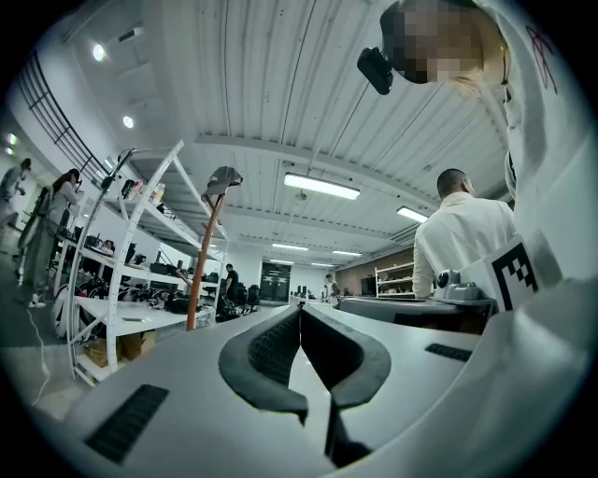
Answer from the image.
Which lies at a shorter distance from the camera: the spot at pixel x=345, y=133 or the spot at pixel x=366, y=243? Answer in a sentence.
It's the spot at pixel x=345, y=133.

Tell me the distance between the spot at pixel x=366, y=243 and the spot at pixel x=220, y=297. Tell me briefly.
483 centimetres

Can you tell me which is farther away, the spot at pixel x=382, y=159 or the spot at pixel x=370, y=117? Answer in a sentence.
That's the spot at pixel x=382, y=159.

How much distance separates the camera from the spot at pixel x=220, y=297? Tell me briefly.
Roughly 239 centimetres.

300 centimetres — is the spot at pixel x=245, y=260 closer than that to the camera?
no

If I'm looking through this camera, how far away is the spot at pixel x=283, y=129? Tell me briefly.
Roughly 153 centimetres.

